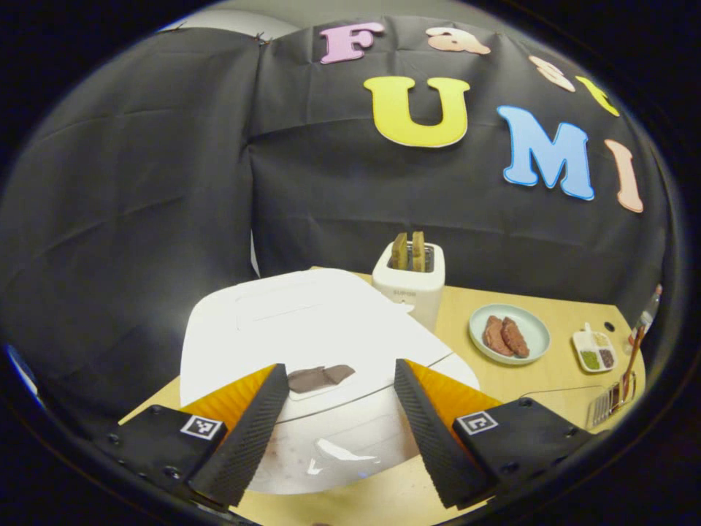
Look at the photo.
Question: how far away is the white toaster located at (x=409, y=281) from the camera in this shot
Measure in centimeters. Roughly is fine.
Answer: approximately 37 centimetres

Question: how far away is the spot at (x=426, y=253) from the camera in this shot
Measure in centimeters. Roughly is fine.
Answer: approximately 52 centimetres

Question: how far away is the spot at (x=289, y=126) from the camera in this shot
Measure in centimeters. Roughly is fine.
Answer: approximately 74 centimetres

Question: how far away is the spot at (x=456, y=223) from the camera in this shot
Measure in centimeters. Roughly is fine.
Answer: approximately 68 centimetres

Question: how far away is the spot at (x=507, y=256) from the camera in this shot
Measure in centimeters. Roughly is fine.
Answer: approximately 64 centimetres

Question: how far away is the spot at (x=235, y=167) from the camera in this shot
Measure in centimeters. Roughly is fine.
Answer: approximately 80 centimetres

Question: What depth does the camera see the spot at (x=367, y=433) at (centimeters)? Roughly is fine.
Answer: approximately 11 centimetres

